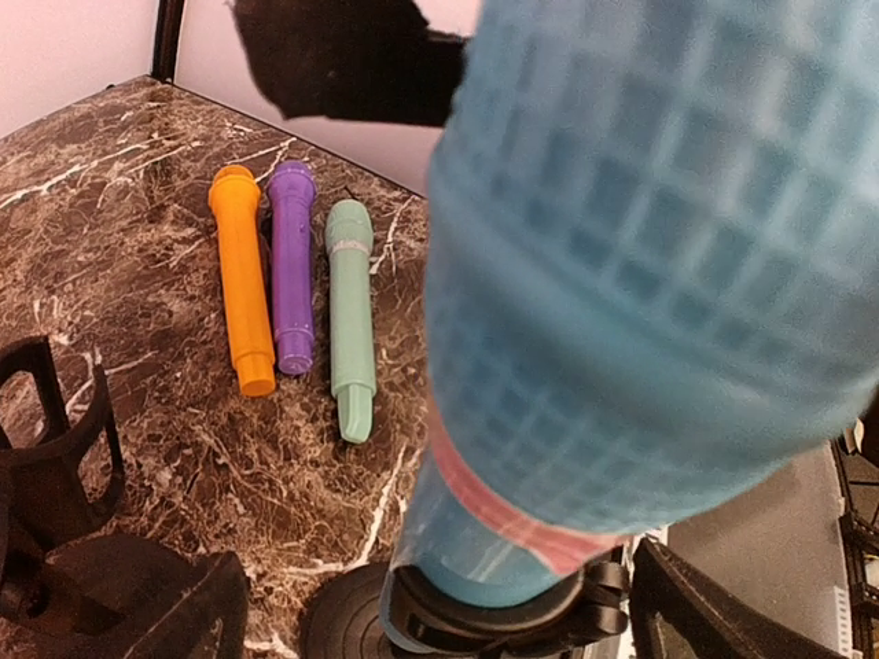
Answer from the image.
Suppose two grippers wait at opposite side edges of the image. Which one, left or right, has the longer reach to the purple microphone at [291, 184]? Right.
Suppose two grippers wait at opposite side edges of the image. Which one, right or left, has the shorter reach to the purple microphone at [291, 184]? Left.
